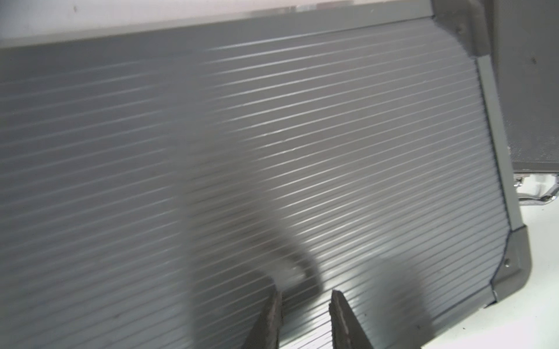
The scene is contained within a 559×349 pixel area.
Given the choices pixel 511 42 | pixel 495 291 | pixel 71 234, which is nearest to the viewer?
pixel 71 234

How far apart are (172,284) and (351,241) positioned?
9.0 cm

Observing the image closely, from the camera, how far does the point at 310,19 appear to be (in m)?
0.10

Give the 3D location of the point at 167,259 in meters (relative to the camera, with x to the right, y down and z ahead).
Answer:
(-0.053, 0.034, 0.086)

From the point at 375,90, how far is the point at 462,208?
0.308ft

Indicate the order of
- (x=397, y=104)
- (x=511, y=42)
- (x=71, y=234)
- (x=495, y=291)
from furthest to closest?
(x=511, y=42)
(x=495, y=291)
(x=397, y=104)
(x=71, y=234)

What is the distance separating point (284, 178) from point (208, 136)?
1.58 inches

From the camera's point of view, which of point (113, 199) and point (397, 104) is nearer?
point (113, 199)

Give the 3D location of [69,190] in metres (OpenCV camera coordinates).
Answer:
(-0.086, 0.004, 0.077)

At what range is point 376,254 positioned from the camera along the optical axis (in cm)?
11.2

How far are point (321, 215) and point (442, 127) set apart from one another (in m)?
0.10

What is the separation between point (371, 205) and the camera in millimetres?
111

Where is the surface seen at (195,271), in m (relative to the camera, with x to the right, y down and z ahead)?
(-0.042, 0.040, 0.089)

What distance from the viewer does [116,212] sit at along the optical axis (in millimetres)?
81

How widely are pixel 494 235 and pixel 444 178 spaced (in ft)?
0.19

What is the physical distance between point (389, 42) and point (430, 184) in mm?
83

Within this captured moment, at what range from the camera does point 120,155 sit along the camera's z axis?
0.08 meters

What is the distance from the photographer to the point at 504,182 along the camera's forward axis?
0.14m

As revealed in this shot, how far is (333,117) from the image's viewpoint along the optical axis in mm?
105

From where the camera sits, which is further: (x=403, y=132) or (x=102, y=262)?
(x=403, y=132)

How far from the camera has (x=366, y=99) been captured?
109 mm

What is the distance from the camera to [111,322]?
0.08m

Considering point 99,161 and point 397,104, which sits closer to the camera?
point 99,161
